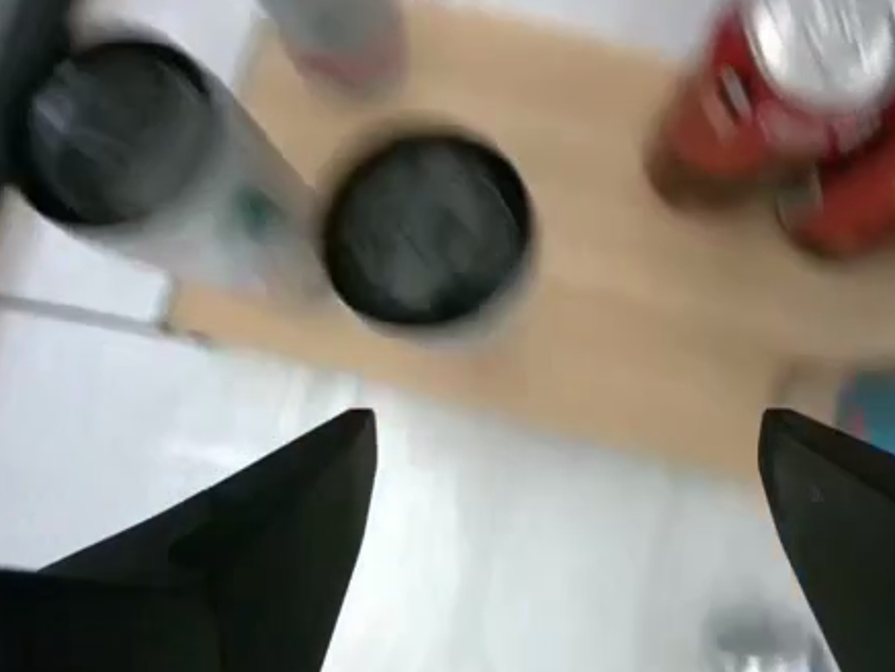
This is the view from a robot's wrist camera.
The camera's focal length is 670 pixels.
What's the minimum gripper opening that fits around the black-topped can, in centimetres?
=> About 5.3 centimeters across.
